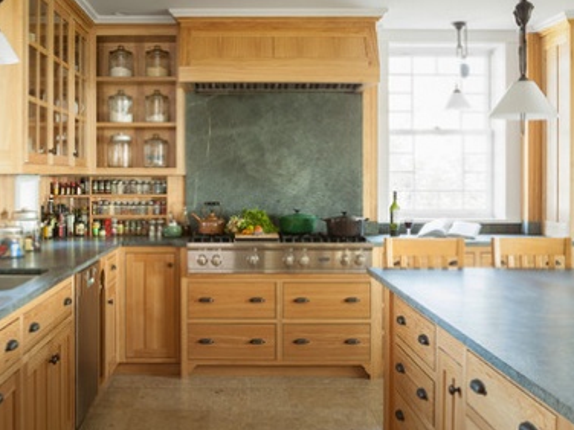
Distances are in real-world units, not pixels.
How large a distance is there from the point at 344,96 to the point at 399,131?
69 cm

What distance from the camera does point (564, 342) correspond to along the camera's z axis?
176 cm

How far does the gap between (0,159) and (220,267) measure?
1.73 meters

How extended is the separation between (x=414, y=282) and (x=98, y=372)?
2.14 meters

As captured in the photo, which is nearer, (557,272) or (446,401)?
(446,401)

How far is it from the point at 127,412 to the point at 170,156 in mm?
2071

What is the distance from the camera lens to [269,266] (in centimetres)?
442

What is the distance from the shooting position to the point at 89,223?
4.91 metres

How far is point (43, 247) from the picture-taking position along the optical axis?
391 centimetres

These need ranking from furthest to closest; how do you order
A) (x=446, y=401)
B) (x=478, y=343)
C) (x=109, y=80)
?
(x=109, y=80) > (x=446, y=401) > (x=478, y=343)

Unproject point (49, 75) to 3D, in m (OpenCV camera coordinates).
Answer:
(-1.40, -0.82, 3.62)

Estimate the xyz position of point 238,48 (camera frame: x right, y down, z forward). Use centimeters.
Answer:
(-35, -122, 458)

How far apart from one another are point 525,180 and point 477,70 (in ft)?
3.33

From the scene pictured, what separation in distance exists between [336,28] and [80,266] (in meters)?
2.62

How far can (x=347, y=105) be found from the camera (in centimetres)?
504

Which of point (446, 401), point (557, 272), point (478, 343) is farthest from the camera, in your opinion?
point (557, 272)

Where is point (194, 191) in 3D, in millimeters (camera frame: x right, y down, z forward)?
(-727, -186, 4943)

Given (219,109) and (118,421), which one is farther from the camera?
(219,109)

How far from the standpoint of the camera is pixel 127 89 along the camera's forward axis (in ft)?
16.2

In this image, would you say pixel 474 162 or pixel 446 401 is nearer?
pixel 446 401

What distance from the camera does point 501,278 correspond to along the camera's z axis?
2.84 m

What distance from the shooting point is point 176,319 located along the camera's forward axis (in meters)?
4.48

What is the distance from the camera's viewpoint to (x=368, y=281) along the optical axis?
4460 millimetres
